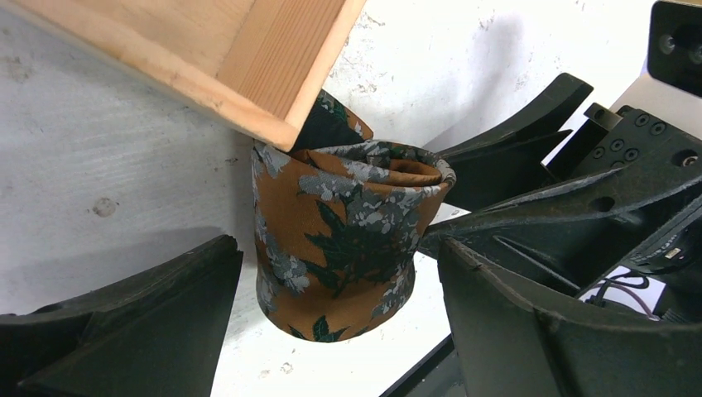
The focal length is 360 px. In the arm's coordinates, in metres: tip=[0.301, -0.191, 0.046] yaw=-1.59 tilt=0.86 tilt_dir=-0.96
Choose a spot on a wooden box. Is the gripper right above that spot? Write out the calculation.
Wooden box: at (240, 54)
Where the gripper would land: (336, 243)
Offset right in the picture ~ -0.021 m
Offset up in the picture ~ 0.073 m
Picture right, in the arm's axes = (cos(yaw), sin(yaw)) = (cos(-1.59), sin(-1.59)) = (-0.019, -1.000)
Picture up, in the arm's axes = (-sin(yaw), cos(yaw)) = (1.000, -0.019)
Move = offset right * picture right + offset up * picture up = -0.021 * (-0.019, -1.000) + 0.073 * (1.000, -0.019) = (0.073, 0.020) m
Goal = tip + move = (0.301, -0.191) + (0.073, 0.020) = (0.374, -0.171) m
Length of the move = sqrt(0.073**2 + 0.020**2) = 0.076 m
Lined up (within 0.02 m)? 0.076 >= 0.02, so no
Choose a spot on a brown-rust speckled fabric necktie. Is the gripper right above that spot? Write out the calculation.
Brown-rust speckled fabric necktie: at (347, 198)
Where the gripper would land: (336, 243)
Offset right in the picture ~ -0.016 m, after correcting for the viewing angle (in raw pixels, the point is right of the landing spot)
Offset up in the picture ~ 0.032 m
Picture right, in the arm's axes = (cos(yaw), sin(yaw)) = (cos(-1.59), sin(-1.59)) = (-0.019, -1.000)
Picture up, in the arm's axes = (-sin(yaw), cos(yaw)) = (1.000, -0.019)
Move = offset right * picture right + offset up * picture up = -0.016 * (-0.019, -1.000) + 0.032 * (1.000, -0.019) = (0.032, 0.015) m
Goal = tip + move = (0.301, -0.191) + (0.032, 0.015) = (0.333, -0.176) m
Length of the move = sqrt(0.032**2 + 0.015**2) = 0.035 m
Lined up (within 0.02 m)? 0.035 >= 0.02, so no
